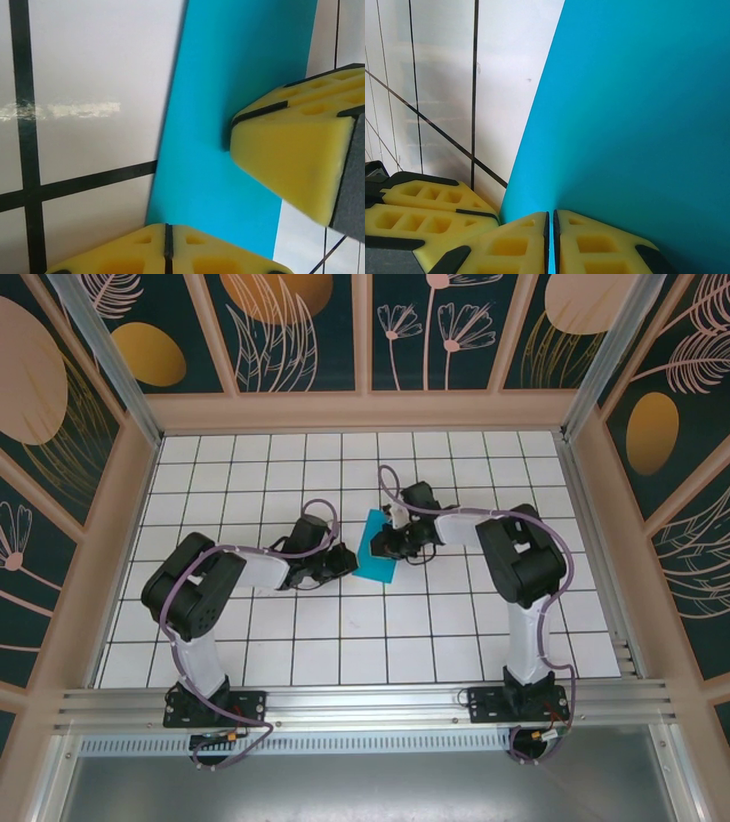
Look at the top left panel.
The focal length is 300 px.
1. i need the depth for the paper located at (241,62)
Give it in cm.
It's roughly 12.0 centimetres from the lens.
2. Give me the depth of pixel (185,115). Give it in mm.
Roughly 100 millimetres from the viewpoint.
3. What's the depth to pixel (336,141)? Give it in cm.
It's about 8.5 centimetres away.
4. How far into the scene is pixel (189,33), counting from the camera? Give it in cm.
Its depth is about 9.8 centimetres.
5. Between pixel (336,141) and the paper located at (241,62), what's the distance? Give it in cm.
It's about 5.1 centimetres.
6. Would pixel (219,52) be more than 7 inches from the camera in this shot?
no
